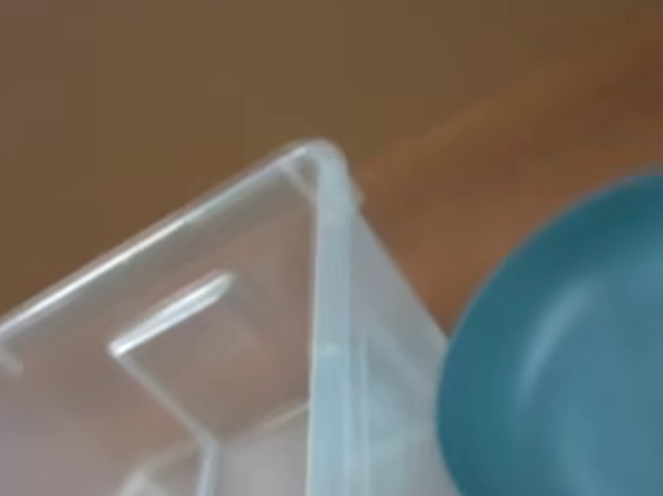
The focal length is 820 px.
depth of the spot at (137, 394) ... 513 millimetres
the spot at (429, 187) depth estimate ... 577 millimetres
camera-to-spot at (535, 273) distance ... 400 millimetres
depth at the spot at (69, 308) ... 483 millimetres
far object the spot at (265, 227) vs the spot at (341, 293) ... the spot at (265, 227)
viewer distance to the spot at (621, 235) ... 392 millimetres
